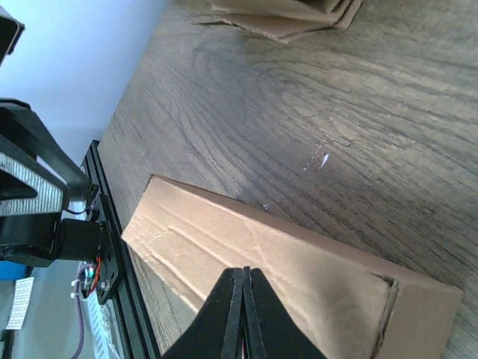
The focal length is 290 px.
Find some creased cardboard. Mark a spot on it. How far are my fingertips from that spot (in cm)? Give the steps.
Where the fingertips would meet: at (242, 284), depth ≈ 9.5 cm
Creased cardboard: at (362, 307), depth ≈ 9.0 cm
Ahead = object depth − fingertip depth = 9.0 − 9.5 = -0.5 cm
Right of the fingertips ≈ 3.8 cm
Down from the fingertips ≈ 0.5 cm
Straight-line distance = √(ahead² + right² + down²) = √((-0.5)² + 3.8² + 0.5²) = 3.9 cm
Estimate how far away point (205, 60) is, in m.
0.39
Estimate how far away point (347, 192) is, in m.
0.20
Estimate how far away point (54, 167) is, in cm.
19.0
